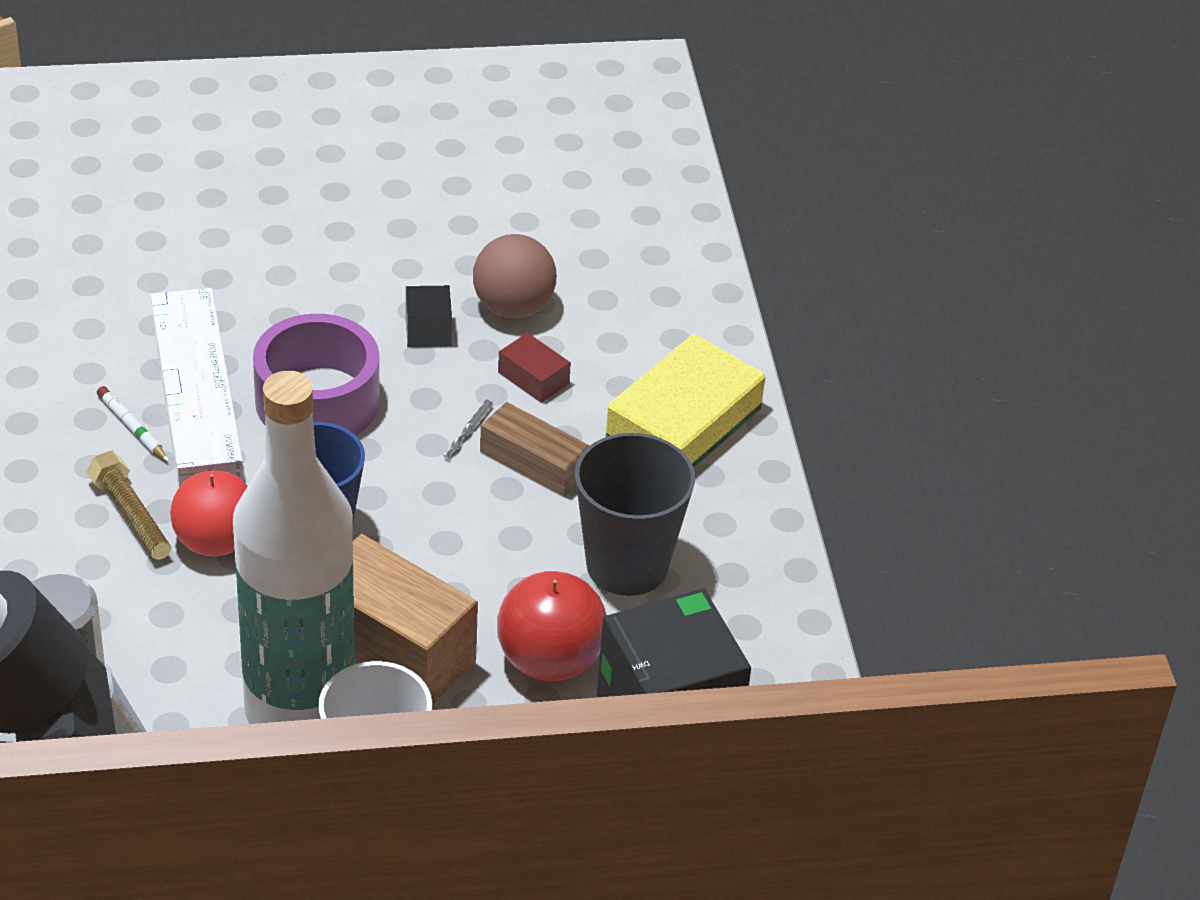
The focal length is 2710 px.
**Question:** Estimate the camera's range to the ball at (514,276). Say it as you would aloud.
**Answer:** two hundred eleven centimetres

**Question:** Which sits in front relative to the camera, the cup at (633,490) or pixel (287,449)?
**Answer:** pixel (287,449)

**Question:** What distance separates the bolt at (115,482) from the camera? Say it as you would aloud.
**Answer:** one hundred ninety-eight centimetres

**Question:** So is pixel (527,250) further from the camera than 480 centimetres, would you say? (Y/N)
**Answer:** N

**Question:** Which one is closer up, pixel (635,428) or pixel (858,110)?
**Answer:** pixel (635,428)

